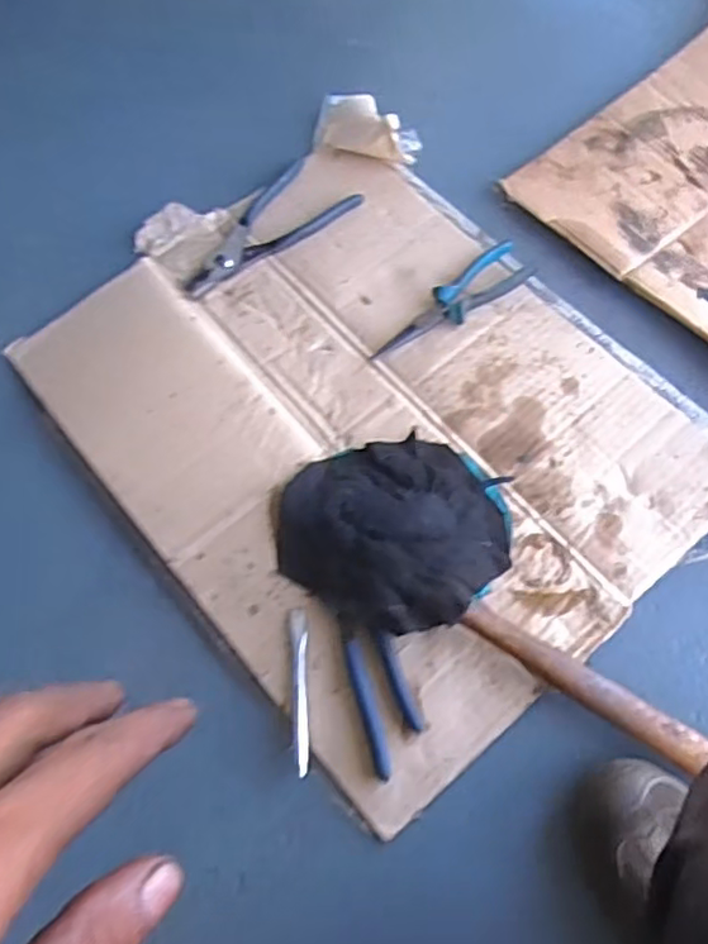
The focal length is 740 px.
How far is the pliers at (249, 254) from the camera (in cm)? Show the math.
Edge pixels: (192, 299), (359, 194)
Physical size parallel to the image plane ≈ 20.9 cm
Size in pixels = sqrt((359 - 192)^2 + (299 - 194)^2) = 197 px
Distance from the camera = focal length * physical size / size in pixels = 740 * 20.9 / 197 = 78.5 cm
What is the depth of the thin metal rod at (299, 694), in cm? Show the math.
Edge pixels: (297, 609), (303, 778)
Physical size parallel to the image plane ≈ 13.4 cm
Size in pixels = sqrt((303 - 297)^2 + (778 - 609)^2) = 169 px
Distance from the camera = focal length * physical size / size in pixels = 740 * 13.4 / 169 = 58.7 cm
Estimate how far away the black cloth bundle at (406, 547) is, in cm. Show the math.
Edge pixels: (273, 533), (512, 533)
Physical size parallel to the image plane ≈ 20.2 cm
Size in pixels = 512 - 273 = 239 px
Distance from the camera = focal length * physical size / size in pixels = 740 * 20.2 / 239 = 62.5 cm
